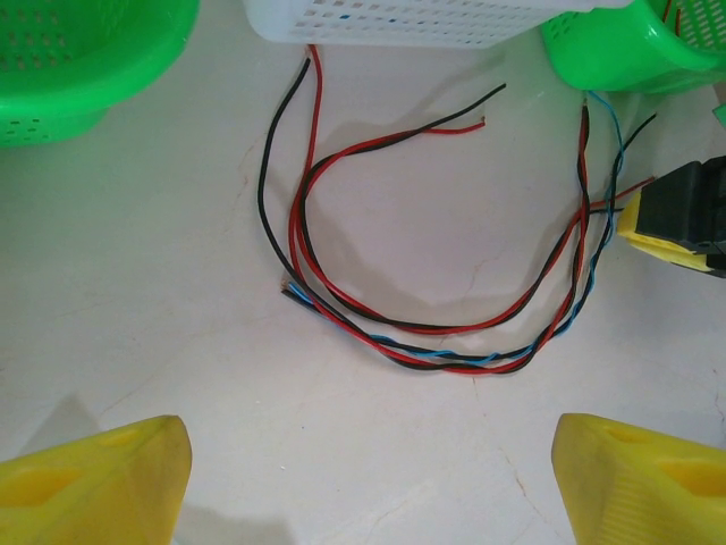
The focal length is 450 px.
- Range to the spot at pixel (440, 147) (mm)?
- 316 millimetres
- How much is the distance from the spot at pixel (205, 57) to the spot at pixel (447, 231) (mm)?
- 183 millimetres
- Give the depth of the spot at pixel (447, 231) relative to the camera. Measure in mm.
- 305 millimetres
